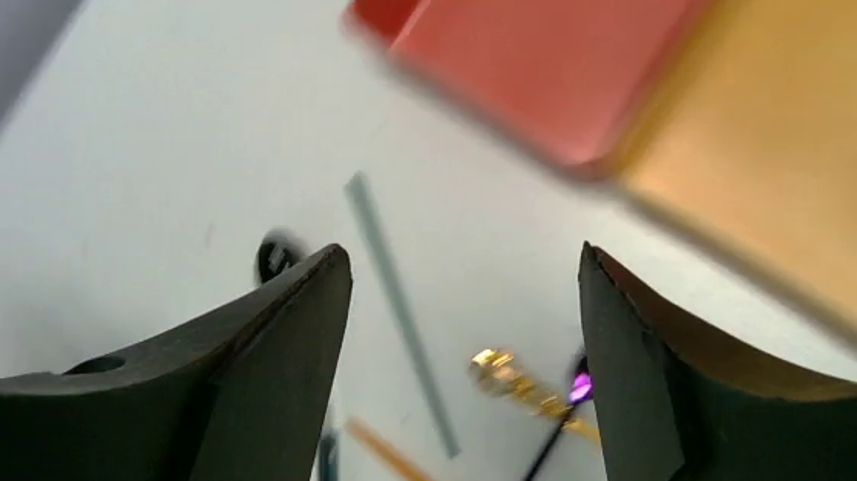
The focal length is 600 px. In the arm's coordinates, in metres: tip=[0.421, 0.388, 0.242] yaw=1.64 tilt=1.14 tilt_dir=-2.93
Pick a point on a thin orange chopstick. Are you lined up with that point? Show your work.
Thin orange chopstick: at (368, 438)
Going straight down, the gripper lands at: (594, 302)
Gap right in the image ~ -0.147 m
Gap up in the image ~ -0.085 m
Image right, in the arm's axes = (cos(yaw), sin(yaw)) = (cos(1.64), sin(1.64)) = (-0.069, 0.998)
Image up, in the arm's axes = (-sin(yaw), cos(yaw)) = (-0.998, -0.069)
Move = gap right * image right + gap up * image up = -0.147 * (-0.069, 0.998) + (-0.085) * (-0.998, -0.069) = (0.095, -0.141) m
New position = tip + move = (0.421, 0.388) + (0.095, -0.141) = (0.516, 0.247) m
Length of the move = sqrt(0.095**2 + (-0.141)**2) = 0.170 m
Lined up (within 0.02 m)? 0.170 >= 0.02, so no
